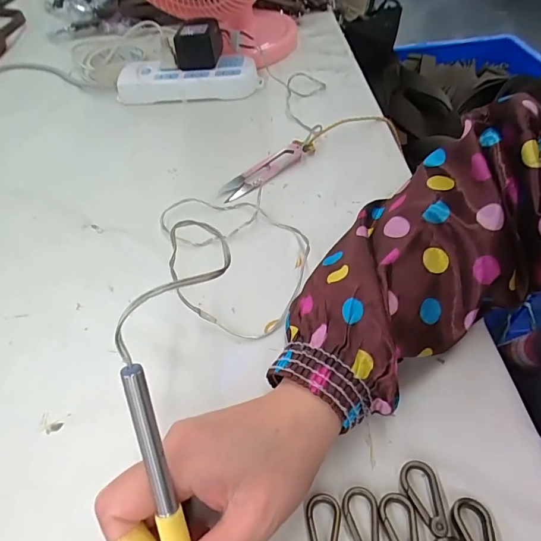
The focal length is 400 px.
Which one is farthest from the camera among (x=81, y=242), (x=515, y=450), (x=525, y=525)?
(x=81, y=242)

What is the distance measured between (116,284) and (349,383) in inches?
8.75

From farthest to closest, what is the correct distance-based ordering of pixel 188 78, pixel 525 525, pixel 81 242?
1. pixel 188 78
2. pixel 81 242
3. pixel 525 525

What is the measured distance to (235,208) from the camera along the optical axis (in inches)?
15.49

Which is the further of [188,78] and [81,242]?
[188,78]

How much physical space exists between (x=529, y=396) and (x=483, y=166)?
155mm

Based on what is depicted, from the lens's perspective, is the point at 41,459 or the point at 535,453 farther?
the point at 41,459

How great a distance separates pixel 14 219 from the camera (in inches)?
16.40

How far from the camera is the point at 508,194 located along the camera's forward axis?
0.828 feet

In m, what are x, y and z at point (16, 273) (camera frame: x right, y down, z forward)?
(-0.227, 0.002, 0.361)

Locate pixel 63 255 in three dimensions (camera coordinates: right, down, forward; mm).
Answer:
(-190, -14, 370)

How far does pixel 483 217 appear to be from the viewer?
24.8cm

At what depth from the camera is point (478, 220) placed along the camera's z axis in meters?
0.249

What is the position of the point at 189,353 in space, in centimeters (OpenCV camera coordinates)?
(-5.9, 6.1, 29.5)

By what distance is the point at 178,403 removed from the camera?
10.78 inches

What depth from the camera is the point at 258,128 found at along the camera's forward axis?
1.671ft

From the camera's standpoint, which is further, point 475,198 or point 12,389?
point 12,389

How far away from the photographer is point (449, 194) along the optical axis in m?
0.266

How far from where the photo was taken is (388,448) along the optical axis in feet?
0.802

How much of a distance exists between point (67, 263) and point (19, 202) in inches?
5.49

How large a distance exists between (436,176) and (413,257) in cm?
6.5

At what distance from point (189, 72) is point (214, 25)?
0.282 ft

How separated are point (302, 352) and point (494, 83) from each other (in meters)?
0.882
